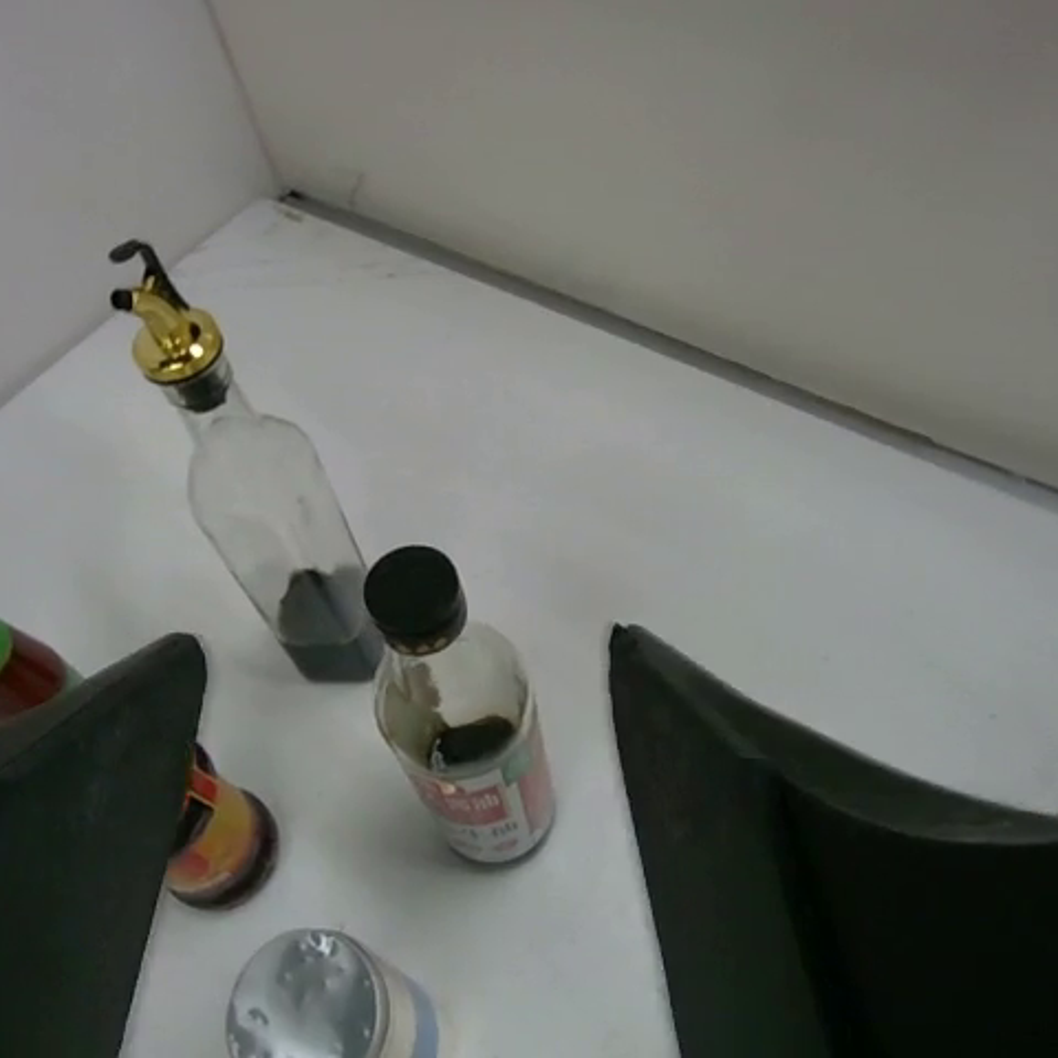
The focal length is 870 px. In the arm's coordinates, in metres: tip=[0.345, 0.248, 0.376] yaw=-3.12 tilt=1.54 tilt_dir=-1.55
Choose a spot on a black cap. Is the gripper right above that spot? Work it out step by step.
Black cap: at (415, 600)
Going straight down, the gripper lands at: (543, 1014)
Offset right in the image ~ -0.017 m
Offset up in the image ~ 0.077 m
Image right, in the arm's axes = (cos(yaw), sin(yaw)) = (cos(-3.12), sin(-3.12)) = (-1.000, -0.022)
Image up, in the arm's axes = (-sin(yaw), cos(yaw)) = (0.022, -1.000)
Move = offset right * image right + offset up * image up = -0.017 * (-1.000, -0.022) + 0.077 * (0.022, -1.000) = (0.019, -0.077) m
Target = tip + move = (0.345, 0.248) + (0.019, -0.077) = (0.364, 0.171) m
Distance to move = sqrt(0.019**2 + (-0.077)**2) = 0.079 m
Lined up (within 0.02 m)? 0.079 >= 0.02, so no
